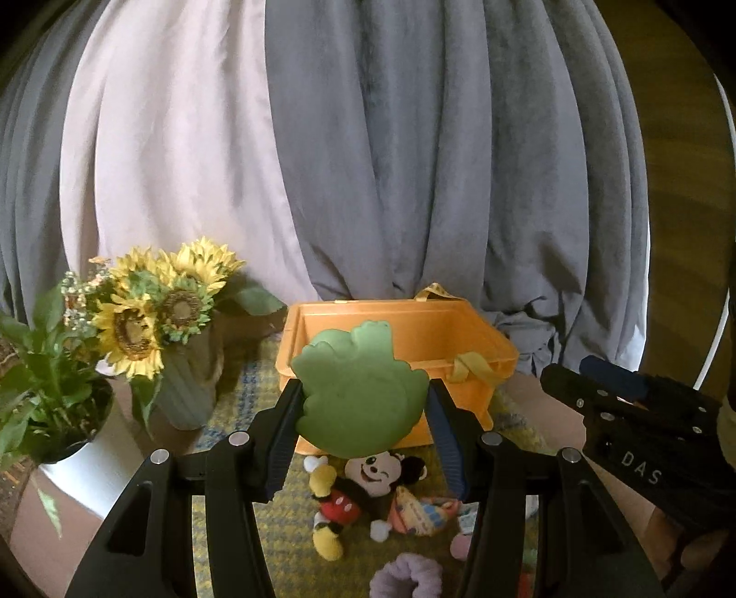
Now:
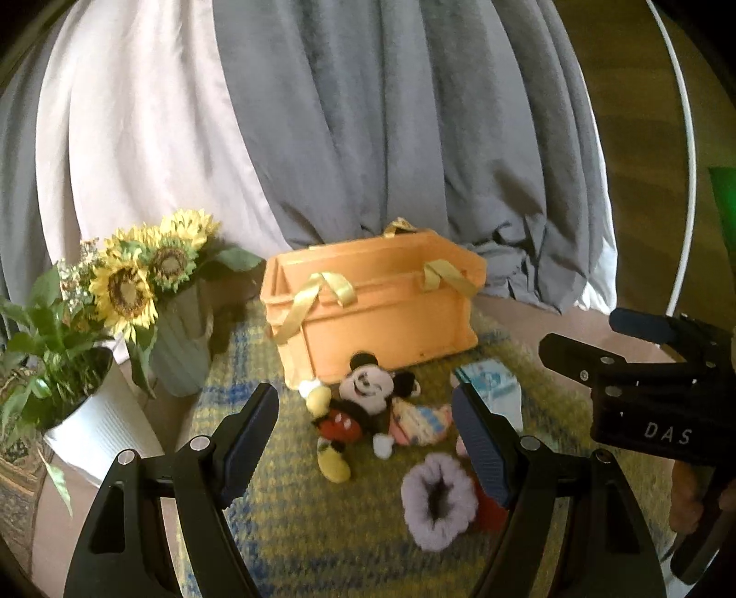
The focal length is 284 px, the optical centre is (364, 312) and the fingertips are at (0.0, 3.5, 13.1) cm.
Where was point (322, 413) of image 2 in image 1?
[323, 494]
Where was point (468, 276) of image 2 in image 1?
[498, 369]
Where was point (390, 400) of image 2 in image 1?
[395, 487]
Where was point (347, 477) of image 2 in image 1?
[340, 556]
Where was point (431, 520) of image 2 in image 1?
out of view
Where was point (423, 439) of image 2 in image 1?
[421, 531]
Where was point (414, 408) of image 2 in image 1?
[418, 503]
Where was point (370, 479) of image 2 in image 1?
[362, 560]
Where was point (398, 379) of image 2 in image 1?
[407, 463]
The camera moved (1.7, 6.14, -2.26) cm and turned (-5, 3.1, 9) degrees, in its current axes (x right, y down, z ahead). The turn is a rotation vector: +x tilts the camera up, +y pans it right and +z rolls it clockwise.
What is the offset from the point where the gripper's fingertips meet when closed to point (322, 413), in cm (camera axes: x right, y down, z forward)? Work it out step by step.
In image 1: (323, 494)
Lens distortion: too large to triangulate
Depth by eye ≈ 27.1 cm
Right of the camera ≈ -4.3 cm
Down from the camera ≈ 10.1 cm
From the fingertips = (right, down, depth) - fingertips = (-4.3, 10.1, 27.1) - (0.0, 3.5, 13.1) = (-4.3, 6.6, 14.0) cm
If I closed now, would that point be between the fingertips? no
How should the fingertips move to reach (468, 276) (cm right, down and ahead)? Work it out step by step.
In image 1: (498, 369)
Lens distortion: too large to triangulate
Depth by eye ≈ 34.1 cm
Right of the camera ≈ 13.2 cm
Down from the camera ≈ -4.6 cm
From the fingertips = (right, down, depth) - fingertips = (13.2, -4.6, 34.1) - (0.0, 3.5, 13.1) = (13.2, -8.1, 21.0) cm
If I closed now, would that point be between the fingertips? no
